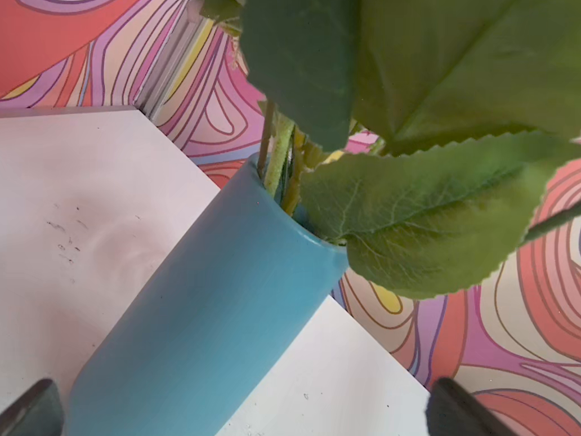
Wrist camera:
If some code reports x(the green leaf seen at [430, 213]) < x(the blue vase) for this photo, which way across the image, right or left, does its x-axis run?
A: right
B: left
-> B: left
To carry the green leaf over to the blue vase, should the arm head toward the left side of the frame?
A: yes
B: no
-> A: yes
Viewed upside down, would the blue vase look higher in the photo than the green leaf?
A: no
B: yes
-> B: yes
